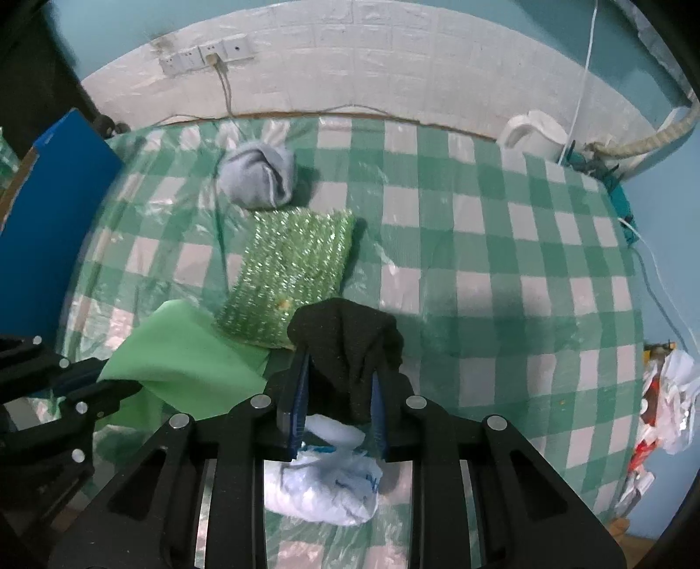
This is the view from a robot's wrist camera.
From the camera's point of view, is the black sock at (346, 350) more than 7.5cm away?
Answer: Yes.
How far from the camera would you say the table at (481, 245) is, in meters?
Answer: Close to 0.196m.
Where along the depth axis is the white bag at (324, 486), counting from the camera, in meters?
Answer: The depth is 0.106m.
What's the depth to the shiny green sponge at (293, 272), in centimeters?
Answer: About 18.4cm.
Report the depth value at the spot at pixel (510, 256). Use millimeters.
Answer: It's about 192mm away.
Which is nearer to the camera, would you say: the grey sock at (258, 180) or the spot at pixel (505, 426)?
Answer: The spot at pixel (505, 426), it seems.
